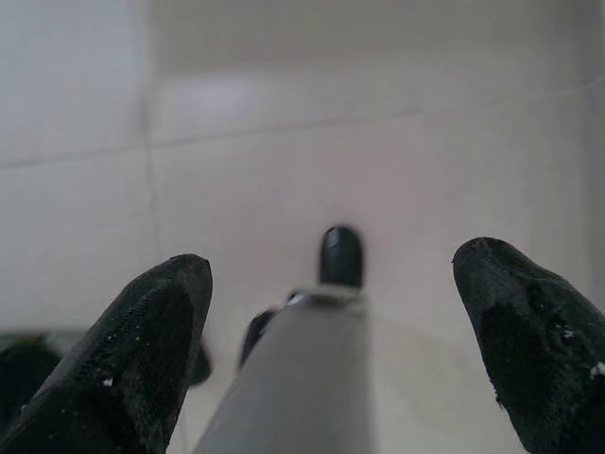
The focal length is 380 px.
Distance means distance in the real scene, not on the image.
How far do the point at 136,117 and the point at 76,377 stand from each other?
0.657 m

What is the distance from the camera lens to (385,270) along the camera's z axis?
0.605m

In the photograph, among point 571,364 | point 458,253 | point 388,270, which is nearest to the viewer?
point 571,364

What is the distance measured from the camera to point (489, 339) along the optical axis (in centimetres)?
8.2

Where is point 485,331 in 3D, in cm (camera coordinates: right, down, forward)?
(4.0, 2.4, 8.4)

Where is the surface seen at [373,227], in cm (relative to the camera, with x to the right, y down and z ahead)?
(11.3, 0.7, 60.8)

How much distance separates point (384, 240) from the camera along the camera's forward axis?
0.606 meters

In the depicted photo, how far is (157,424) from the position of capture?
68 millimetres

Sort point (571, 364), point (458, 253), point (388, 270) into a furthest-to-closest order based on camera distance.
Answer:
point (388, 270) → point (458, 253) → point (571, 364)

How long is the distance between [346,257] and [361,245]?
0.124ft

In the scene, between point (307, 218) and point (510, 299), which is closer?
point (510, 299)

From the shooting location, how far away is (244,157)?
0.621 m

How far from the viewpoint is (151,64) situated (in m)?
0.630

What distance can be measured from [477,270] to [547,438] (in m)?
0.034

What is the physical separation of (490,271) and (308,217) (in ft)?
1.760

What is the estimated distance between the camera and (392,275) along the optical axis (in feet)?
1.980

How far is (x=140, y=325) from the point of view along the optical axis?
0.067 meters

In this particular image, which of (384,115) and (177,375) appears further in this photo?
(384,115)

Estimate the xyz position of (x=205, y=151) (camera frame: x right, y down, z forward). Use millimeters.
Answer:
(-158, -116, 626)

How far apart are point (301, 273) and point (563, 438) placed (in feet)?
1.847

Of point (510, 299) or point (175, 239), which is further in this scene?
point (175, 239)

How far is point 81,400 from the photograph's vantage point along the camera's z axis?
0.056 meters
